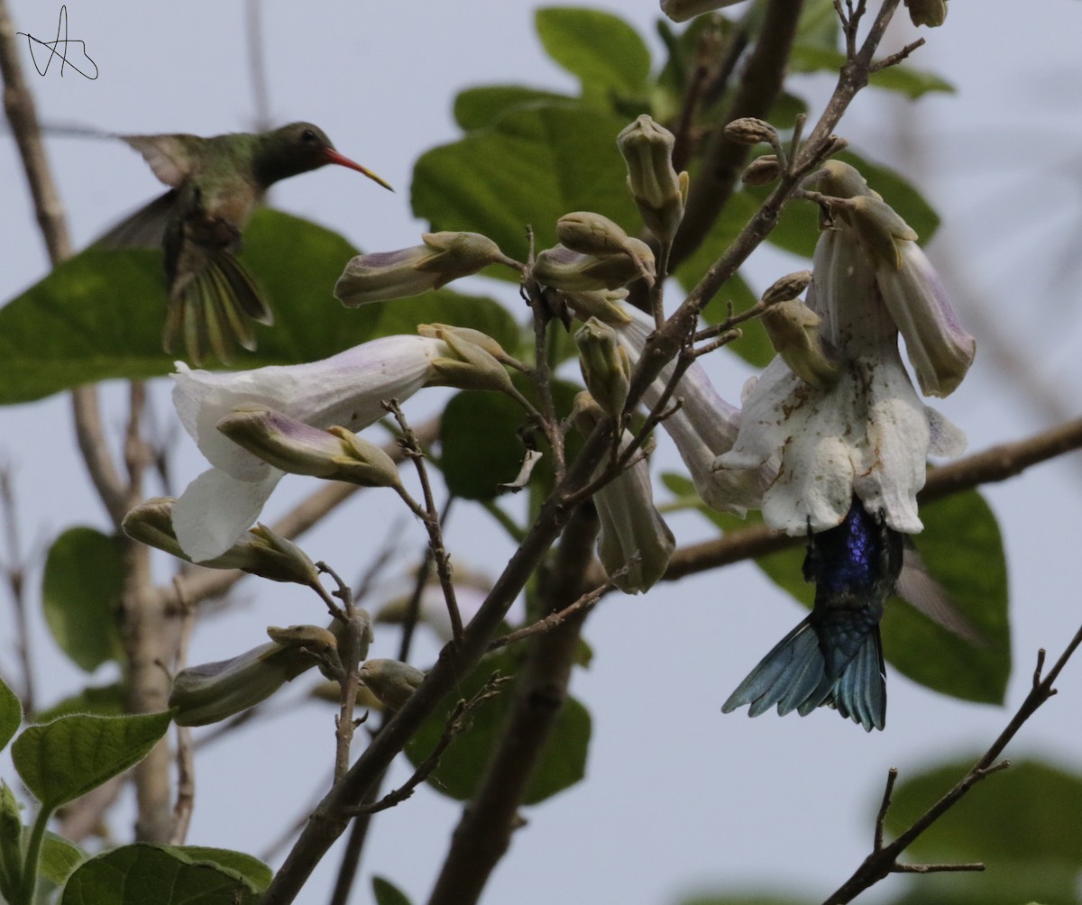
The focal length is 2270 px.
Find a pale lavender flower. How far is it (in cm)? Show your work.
Position in the image: (292, 398)
Edges: (173, 506), (428, 337)
Span in the image = sqrt((428 - 173)**2 + (506 - 337)**2) = 306 px
True span ~ 5.6 cm
Depth = focal length * true span / span in the image = 2270 * 5.6 / 306 = 41.5 cm
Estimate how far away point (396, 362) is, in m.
0.427
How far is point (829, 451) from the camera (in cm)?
40.9
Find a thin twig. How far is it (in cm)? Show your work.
Position in the image: (427, 518)
Edges: (393, 399), (460, 637)
Span in the image = sqrt((460 - 393)**2 + (637 - 399)**2) = 247 px
True span ~ 4.4 cm
Depth = focal length * true span / span in the image = 2270 * 4.4 / 247 = 40.4 cm
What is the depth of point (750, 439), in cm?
41.8
